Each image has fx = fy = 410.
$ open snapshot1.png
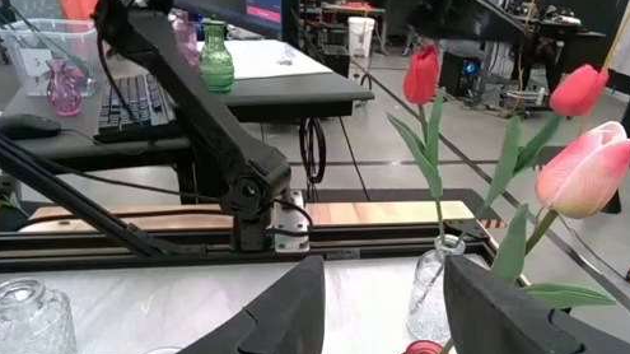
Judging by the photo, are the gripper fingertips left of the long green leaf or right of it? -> left
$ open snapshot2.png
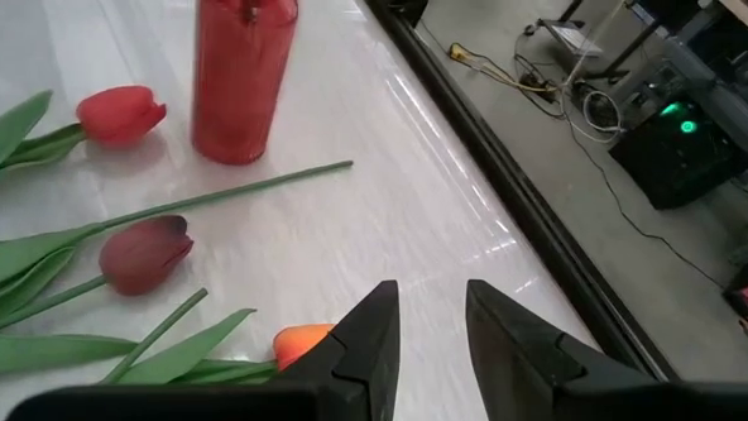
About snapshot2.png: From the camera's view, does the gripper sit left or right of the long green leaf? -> right
